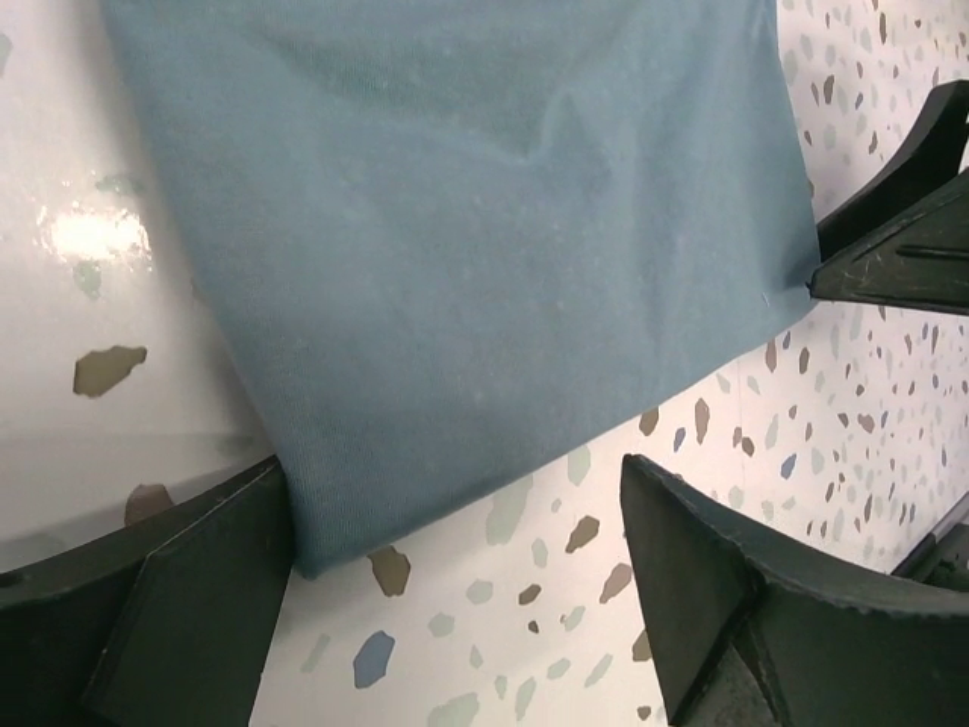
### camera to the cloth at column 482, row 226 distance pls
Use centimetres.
17.3 centimetres from the camera.

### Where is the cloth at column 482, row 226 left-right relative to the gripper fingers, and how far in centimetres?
Estimate: 0.5 centimetres right.

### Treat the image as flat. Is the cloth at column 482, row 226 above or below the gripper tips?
In the image, the cloth at column 482, row 226 is above the gripper tips.

